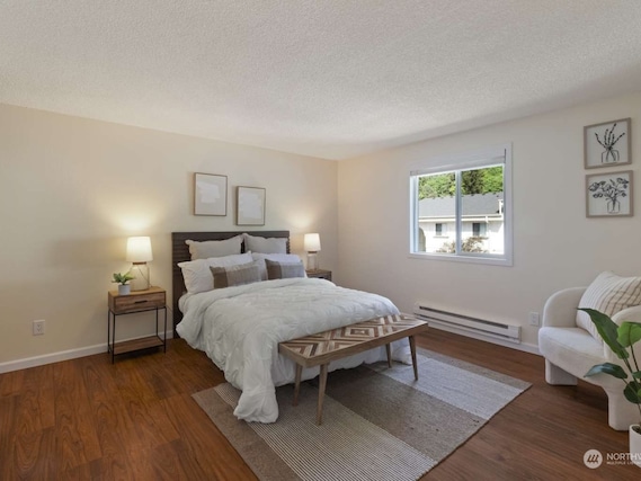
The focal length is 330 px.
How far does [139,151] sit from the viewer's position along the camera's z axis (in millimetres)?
3527

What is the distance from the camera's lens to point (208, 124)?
346cm

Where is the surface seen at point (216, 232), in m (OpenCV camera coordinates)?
(-1.29, -0.10, 4.06)

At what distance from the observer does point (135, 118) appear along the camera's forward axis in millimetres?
3271

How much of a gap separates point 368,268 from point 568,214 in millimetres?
2524

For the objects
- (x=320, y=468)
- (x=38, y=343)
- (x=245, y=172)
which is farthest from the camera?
(x=245, y=172)

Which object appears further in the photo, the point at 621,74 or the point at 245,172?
the point at 245,172

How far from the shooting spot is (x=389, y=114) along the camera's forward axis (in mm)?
3228

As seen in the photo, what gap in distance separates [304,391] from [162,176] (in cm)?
276

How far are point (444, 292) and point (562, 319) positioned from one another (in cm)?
145

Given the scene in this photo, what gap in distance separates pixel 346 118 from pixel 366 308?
6.18 feet

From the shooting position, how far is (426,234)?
14.4 feet

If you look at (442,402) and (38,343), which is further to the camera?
(38,343)

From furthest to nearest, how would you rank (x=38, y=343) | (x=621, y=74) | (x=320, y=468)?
(x=38, y=343), (x=621, y=74), (x=320, y=468)

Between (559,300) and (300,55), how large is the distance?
2706 mm

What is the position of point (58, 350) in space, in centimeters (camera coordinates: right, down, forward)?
(-251, 106, 312)

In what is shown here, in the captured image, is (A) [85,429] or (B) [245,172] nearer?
(A) [85,429]

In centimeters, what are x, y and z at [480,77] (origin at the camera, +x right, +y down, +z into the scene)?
(118, -121, 245)

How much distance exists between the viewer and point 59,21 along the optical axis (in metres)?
1.76

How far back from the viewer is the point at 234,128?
11.8 feet

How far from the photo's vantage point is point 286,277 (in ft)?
12.3

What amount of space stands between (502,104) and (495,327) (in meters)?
2.23

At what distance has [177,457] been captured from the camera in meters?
1.81
